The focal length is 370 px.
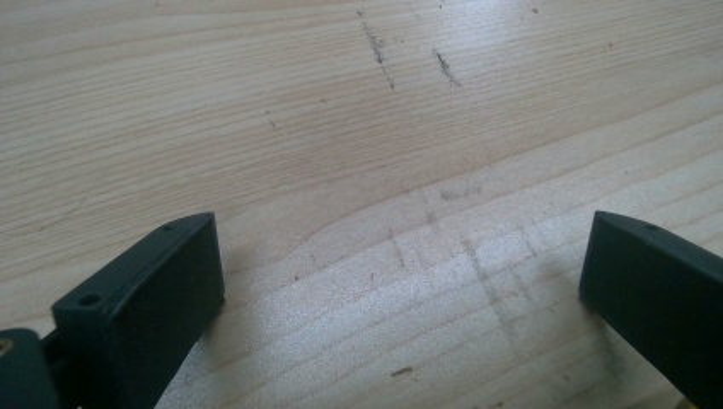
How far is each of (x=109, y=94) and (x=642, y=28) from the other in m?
0.197

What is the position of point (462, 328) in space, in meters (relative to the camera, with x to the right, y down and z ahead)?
(0.026, 0.031, 0.092)

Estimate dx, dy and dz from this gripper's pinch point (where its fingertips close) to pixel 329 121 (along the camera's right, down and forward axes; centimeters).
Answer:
(-2.1, -3.3, 0.9)

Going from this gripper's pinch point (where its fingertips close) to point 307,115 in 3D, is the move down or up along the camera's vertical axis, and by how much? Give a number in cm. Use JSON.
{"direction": "up", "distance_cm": 3.6}

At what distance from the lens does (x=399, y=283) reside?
98 mm

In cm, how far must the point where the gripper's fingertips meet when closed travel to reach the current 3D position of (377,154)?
2.3

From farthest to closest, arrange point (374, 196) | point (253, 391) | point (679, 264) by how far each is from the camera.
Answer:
point (374, 196), point (253, 391), point (679, 264)

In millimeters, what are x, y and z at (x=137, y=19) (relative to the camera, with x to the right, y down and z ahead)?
(-88, -72, 144)

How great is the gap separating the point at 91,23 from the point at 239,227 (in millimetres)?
112

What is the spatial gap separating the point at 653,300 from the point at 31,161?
168 mm

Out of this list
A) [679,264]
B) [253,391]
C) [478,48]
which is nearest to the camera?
[679,264]

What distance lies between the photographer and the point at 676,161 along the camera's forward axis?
0.114 meters

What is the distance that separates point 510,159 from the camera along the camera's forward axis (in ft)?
0.375

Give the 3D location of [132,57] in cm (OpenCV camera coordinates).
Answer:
(-8.5, -5.4, 13.5)

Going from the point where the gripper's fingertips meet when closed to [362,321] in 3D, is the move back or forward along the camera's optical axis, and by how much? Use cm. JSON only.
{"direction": "back", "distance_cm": 1.9}

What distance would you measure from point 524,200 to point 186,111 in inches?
4.40

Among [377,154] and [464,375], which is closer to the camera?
[464,375]

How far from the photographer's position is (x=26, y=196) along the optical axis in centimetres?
11.0

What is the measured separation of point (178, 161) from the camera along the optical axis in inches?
4.53

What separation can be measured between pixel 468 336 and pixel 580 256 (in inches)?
1.55

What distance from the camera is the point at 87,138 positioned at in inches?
4.69

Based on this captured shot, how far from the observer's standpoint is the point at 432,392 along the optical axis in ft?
0.282

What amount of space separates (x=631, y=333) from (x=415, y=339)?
0.148 ft

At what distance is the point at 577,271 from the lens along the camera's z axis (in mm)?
98

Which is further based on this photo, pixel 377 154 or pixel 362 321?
pixel 377 154

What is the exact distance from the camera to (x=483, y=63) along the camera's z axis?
0.132 meters

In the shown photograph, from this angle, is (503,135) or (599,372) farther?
(503,135)
